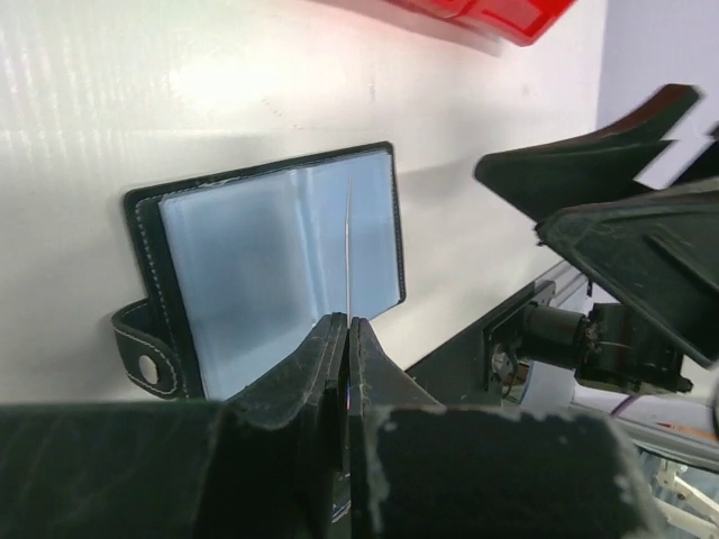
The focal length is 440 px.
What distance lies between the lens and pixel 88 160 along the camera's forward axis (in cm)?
14.5

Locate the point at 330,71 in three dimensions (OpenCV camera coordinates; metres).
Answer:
(-0.017, -0.103, 0.223)

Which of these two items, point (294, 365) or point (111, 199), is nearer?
point (294, 365)

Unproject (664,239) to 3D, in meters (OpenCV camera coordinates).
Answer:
(0.105, -0.012, 0.152)

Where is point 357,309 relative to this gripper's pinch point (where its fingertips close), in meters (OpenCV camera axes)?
(0.001, 0.004, 0.105)

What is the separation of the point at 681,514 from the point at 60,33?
5.050 feet

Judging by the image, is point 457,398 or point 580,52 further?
point 580,52

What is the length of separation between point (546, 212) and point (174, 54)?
195 mm

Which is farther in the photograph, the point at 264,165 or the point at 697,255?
the point at 264,165

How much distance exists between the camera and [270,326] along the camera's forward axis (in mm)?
206

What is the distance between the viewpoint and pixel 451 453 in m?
0.03

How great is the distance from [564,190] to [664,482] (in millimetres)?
1287

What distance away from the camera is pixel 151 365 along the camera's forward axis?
0.15 meters

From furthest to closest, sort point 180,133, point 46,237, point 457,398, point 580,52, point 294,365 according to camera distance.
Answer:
point 580,52, point 457,398, point 180,133, point 46,237, point 294,365

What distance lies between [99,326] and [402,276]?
0.18 metres

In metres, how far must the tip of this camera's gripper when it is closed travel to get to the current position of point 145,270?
0.08

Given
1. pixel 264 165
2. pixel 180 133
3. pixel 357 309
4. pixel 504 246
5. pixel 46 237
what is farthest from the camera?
pixel 504 246

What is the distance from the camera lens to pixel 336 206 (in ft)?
0.75

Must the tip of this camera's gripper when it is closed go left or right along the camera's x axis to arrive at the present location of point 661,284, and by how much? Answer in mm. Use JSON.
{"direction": "right", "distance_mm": 114}

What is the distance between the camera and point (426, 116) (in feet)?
0.96

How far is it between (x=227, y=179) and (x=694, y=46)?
26.36 inches

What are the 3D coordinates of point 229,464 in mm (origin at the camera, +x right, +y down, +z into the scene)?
(-11, 15, 34)

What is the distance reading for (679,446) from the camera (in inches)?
25.29

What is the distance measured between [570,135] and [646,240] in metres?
0.44

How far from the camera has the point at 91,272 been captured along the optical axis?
0.15m

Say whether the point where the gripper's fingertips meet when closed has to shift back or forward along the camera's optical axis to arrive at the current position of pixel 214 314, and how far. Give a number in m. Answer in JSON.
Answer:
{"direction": "forward", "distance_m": 0.033}

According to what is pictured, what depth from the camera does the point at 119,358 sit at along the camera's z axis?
16.3 cm
